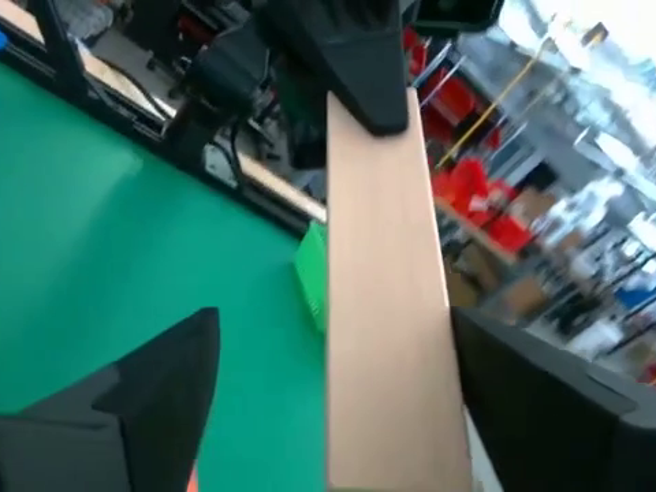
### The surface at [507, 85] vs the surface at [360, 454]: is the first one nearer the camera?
nope

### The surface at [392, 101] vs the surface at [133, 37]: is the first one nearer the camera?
yep

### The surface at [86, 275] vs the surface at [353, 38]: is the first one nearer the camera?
nope

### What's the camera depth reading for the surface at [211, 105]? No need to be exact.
510 mm

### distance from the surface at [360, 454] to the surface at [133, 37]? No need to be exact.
3488 mm

